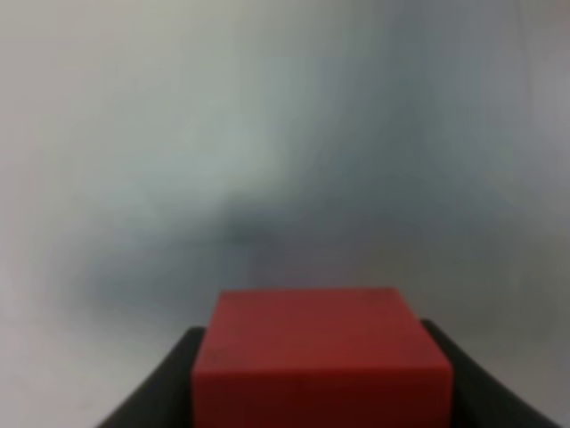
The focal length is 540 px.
(1) The red cube located at x=321, y=366 — depth? Use inches.
Solution: 3.8
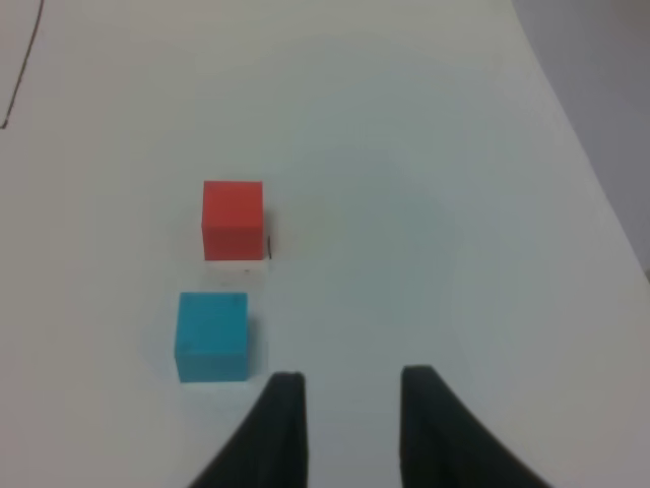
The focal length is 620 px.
(2) The red cube located at x=232, y=216 — depth? Use inches.
Solution: 16.2
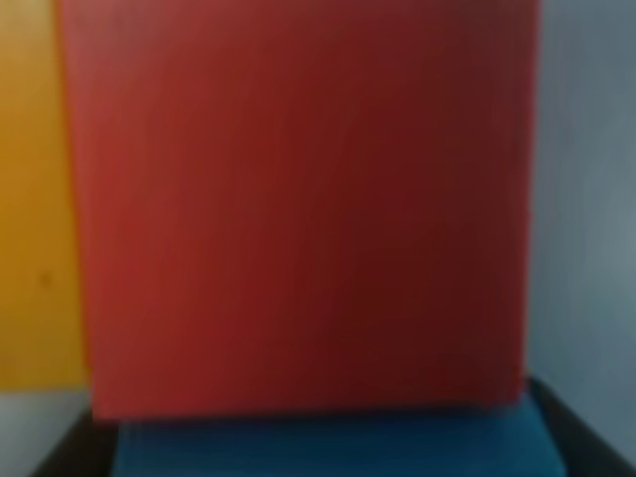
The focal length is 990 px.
(3) The red cube located at x=299, y=185 — depth? Use inches.
Solution: 3.5
